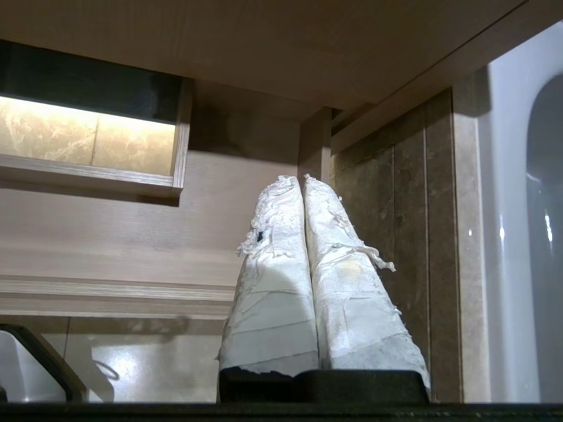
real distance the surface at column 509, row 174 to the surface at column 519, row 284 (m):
0.163
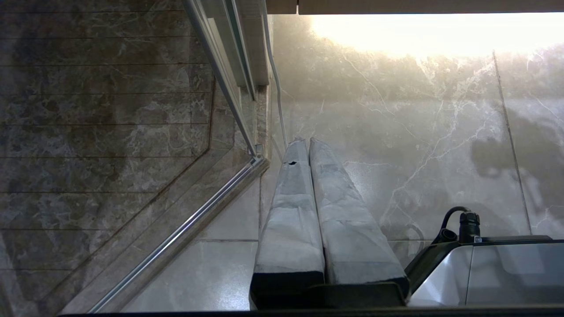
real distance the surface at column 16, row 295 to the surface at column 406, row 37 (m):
1.010
